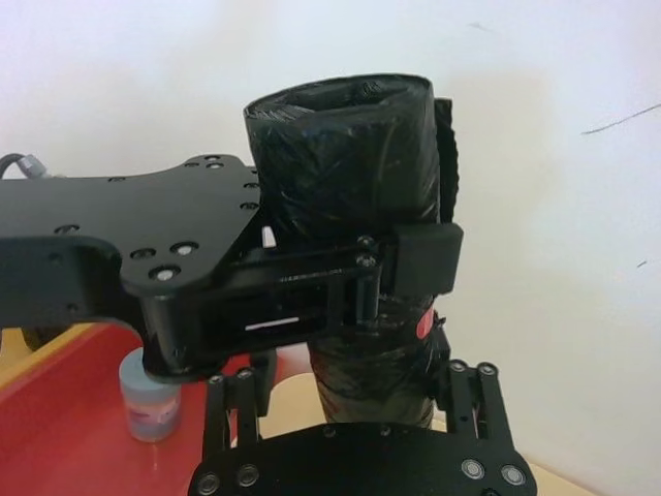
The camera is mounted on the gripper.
Estimate the depth separation of the surface at (306,415) relative to the surface at (252,95). I need it in cm. Tell me briefly.
Roughly 10.0 centimeters farther from the camera.

What's the distance from my viewpoint to the surface at (384,32) in cm? Tell me briefly.
The depth is 24.7 centimeters.

Work out whether the bag seen at (346,155) or the surface at (625,476) is the more distant one. Tell me briefly.
It's the surface at (625,476).

Estimate the distance between the camera and the surface at (162,152). I need it in cm. Tell me briefly.
That's 37.1 centimeters.

